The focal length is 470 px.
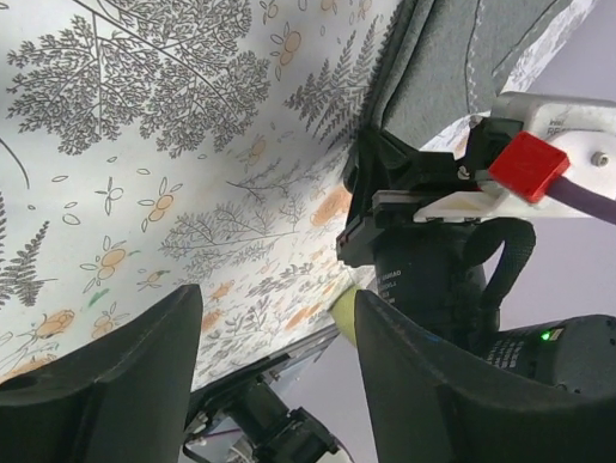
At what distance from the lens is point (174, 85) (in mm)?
179

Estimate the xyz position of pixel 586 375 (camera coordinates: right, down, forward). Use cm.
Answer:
(9.1, 4.7, 15.7)

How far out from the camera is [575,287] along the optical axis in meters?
0.687

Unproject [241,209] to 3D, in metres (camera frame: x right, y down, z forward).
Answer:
(-0.041, -0.013, 0.286)

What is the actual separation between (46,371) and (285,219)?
27.2cm

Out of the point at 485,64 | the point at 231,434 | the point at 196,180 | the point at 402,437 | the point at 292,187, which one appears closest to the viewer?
the point at 402,437

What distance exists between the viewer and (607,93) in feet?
2.191

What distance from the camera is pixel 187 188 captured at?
0.230m

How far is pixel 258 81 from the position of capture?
0.714 ft

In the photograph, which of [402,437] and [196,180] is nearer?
[402,437]

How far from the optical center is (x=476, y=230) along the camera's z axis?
0.233 metres

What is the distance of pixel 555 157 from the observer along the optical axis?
0.152 metres

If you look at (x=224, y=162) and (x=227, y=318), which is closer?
(x=224, y=162)

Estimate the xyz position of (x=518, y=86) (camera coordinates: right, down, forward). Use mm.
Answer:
(268, -184, 615)

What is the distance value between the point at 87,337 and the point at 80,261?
6.8 centimetres

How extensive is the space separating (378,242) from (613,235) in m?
0.568

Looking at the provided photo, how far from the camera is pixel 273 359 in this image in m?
0.641

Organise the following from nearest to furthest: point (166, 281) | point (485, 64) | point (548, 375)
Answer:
point (548, 375) < point (166, 281) < point (485, 64)

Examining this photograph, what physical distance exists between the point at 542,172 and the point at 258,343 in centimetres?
42.2

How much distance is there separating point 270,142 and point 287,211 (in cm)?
8.6

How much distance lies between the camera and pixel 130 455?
0.266 feet

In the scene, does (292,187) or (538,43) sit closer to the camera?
(292,187)

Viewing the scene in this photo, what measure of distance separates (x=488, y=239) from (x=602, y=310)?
56.1cm
